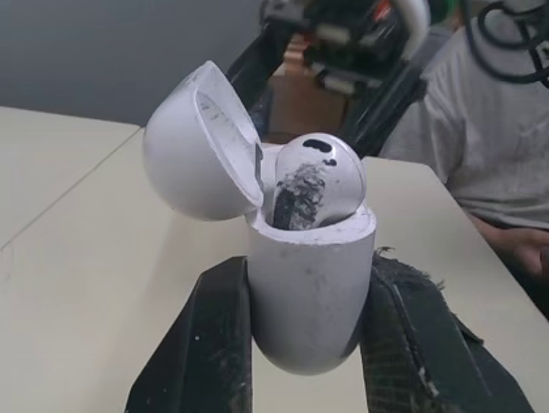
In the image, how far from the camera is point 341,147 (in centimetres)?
8.2

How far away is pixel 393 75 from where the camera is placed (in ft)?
0.775

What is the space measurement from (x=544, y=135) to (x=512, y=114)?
67 mm

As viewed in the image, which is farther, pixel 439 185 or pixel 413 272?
pixel 439 185

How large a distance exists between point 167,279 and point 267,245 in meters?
0.290

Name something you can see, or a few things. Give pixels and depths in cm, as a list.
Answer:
- case [308, 287]: 7.6 cm
- white shirt [524, 137]: 94.3 cm

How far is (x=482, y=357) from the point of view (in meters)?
0.066

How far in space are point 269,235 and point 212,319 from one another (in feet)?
0.048

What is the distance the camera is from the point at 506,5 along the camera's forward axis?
0.311 meters

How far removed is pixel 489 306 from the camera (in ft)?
1.249

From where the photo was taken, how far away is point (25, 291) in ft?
1.054

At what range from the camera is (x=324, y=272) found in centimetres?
7.5

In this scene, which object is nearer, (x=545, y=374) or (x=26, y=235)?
(x=545, y=374)

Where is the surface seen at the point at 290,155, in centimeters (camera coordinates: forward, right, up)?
(8.1, 0.2, 0.8)

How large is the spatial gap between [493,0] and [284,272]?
0.292 metres

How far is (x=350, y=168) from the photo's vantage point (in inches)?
3.15

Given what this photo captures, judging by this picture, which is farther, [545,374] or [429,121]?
[429,121]

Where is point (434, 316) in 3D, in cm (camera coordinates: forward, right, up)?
(7.1, 2.2, -1.5)
